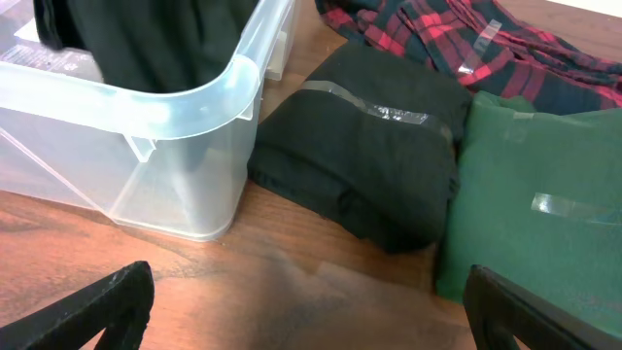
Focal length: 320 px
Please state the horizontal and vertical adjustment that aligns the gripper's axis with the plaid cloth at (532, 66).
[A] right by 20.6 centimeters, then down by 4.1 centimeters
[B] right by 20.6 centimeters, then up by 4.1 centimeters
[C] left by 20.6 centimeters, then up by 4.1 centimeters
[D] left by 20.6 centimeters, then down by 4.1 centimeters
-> B
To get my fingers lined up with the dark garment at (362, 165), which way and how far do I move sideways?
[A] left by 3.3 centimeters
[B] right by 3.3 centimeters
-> B
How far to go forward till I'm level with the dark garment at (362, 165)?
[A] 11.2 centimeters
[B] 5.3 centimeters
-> A
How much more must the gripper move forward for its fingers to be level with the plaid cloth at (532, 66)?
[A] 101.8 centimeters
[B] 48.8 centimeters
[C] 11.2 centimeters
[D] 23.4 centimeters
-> D
